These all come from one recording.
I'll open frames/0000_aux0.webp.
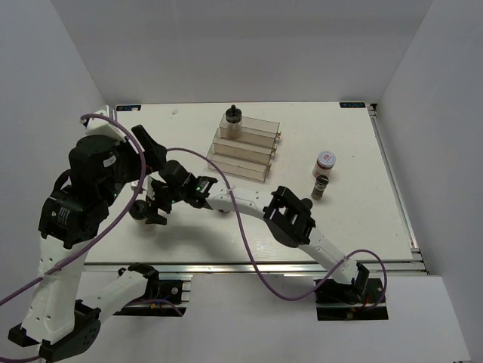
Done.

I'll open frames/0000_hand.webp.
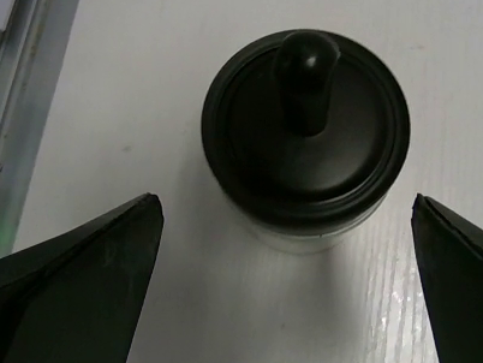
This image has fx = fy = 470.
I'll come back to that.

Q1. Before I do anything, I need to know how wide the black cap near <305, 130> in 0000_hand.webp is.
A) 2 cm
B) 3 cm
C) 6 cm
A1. C

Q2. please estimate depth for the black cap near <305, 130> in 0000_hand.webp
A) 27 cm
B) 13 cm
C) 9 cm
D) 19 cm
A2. B

